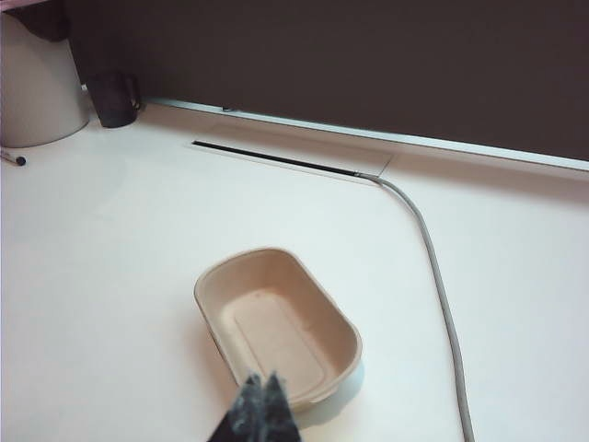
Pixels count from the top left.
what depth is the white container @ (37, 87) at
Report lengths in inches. ~31.2 inches
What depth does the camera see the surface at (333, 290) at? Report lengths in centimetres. ~47.2 centimetres
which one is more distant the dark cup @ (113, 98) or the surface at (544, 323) The dark cup @ (113, 98)
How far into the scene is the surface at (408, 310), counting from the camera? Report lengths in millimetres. ~441 millimetres
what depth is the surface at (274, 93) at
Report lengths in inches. ~30.8 inches
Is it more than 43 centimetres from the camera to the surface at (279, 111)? Yep
